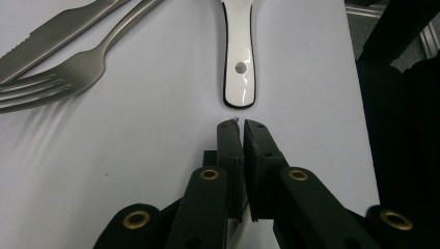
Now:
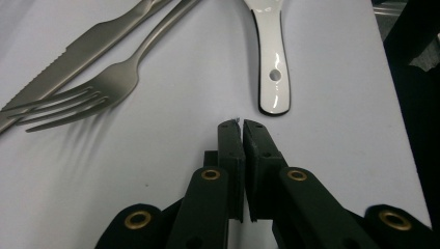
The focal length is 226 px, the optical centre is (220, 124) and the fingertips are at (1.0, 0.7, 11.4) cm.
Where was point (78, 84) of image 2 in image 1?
[41, 71]
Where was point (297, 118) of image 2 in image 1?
[262, 112]
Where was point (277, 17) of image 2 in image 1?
[248, 9]
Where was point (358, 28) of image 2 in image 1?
[329, 25]
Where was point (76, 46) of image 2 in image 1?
[41, 32]
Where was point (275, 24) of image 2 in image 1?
[244, 17]
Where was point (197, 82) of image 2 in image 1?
[165, 73]
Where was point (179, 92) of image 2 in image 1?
[145, 83]
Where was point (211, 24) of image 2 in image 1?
[182, 15]
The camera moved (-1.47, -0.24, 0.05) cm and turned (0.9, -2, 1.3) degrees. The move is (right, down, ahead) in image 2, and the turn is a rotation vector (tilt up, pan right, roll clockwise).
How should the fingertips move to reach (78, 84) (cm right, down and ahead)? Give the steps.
Match in image 1: (41, 71)
Lens distortion: small
Corrected for the turn = (41, 71) rotated by (-0.9, 2, -1.3) degrees = (53, 80)
Parallax in x = 53 - 78 = -25 px
Pixels from centre = 53 - 220 = -167 px
Depth = (focal length · move right - pixels from centre · move ahead) / parallax = (226 · (-1.47) - (-167) · 0.05) / (-25) = (-332.22 - (-8.35)) / (-25) = -323.87 / (-25) = 13.0 cm
Right of the camera = (x - centre x) · depth / focal length = (78 - 220) · 13.0 / 226 = -8.2 cm
Down from the camera = (y - centre y) · depth / focal length = (84 - 124) · 13.0 / 226 = -2.3 cm
From the fingertips = (right, down, depth) - fingertips = (-8.2, -2.3, 13.0) - (1.0, 0.7, 11.4) = (-9.2, -3.0, 1.6) cm
Is that point where the fingertips would close? no
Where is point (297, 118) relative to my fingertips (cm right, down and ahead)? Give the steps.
Match in image 1: (262, 112)
Lens distortion: small
Corrected for the turn = (262, 112) rotated by (-0.9, 2, -1.3) degrees = (270, 114)
Parallax in x = 270 - 297 = -27 px
Pixels from centre = 270 - 220 = 50 px
Depth = (focal length · move right - pixels from centre · move ahead) / parallax = (226 · (-1.47) - 50 · 0.05) / (-27) = (-332.22 - 2.5) / (-27) = -334.72 / (-27) = 12.4 cm
Right of the camera = (x - centre x) · depth / focal length = (297 - 220) · 12.4 / 226 = 4.2 cm
Down from the camera = (y - centre y) · depth / focal length = (118 - 124) · 12.4 / 226 = -0.3 cm
From the fingertips = (right, down, depth) - fingertips = (4.2, -0.3, 12.4) - (1.0, 0.7, 11.4) = (3.2, -1.0, 1.0) cm
Is that point where the fingertips would close? maybe
